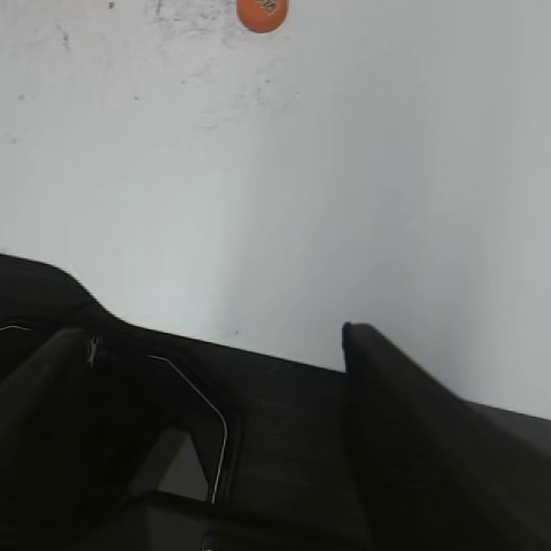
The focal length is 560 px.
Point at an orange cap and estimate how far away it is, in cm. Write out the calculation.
Position in the image: (262, 16)
Endpoints: (239, 16), (285, 16)
Size in the image = 285 − 239 = 46 px
Actual size ≈ 2.6 cm
Depth = focal length × actual size ÷ size in the image = 560 × 2.6 ÷ 46 = 31.7 cm
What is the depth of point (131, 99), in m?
0.329
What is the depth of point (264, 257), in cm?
31.5
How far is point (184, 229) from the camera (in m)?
0.320
